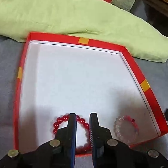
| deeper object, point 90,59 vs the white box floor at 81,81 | point 90,59 |
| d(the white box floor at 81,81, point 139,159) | 20 cm |
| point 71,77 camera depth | 26 cm |
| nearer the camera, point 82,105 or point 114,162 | point 114,162 |
